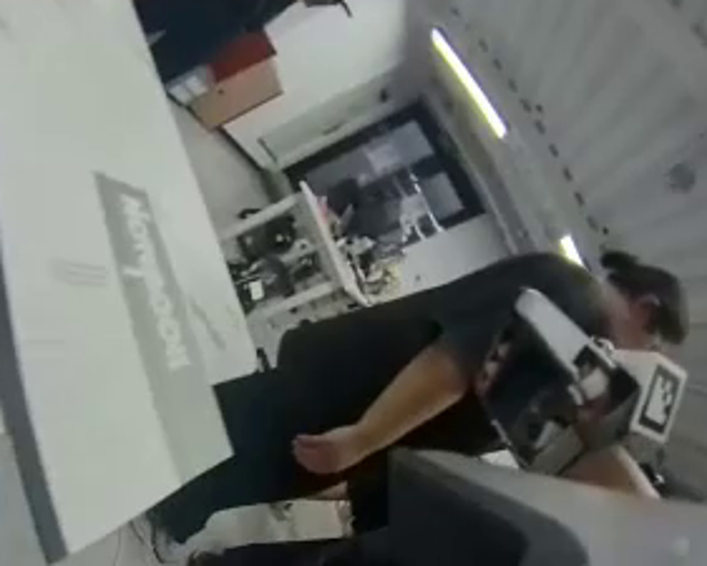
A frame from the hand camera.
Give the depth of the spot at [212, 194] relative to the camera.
~290.8 centimeters
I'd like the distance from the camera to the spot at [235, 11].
~111.2 centimeters
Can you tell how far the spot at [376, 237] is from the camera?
~316.1 centimeters
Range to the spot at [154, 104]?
~35.3 centimeters
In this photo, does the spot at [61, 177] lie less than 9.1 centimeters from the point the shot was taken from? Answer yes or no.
No
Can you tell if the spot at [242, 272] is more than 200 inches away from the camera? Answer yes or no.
No
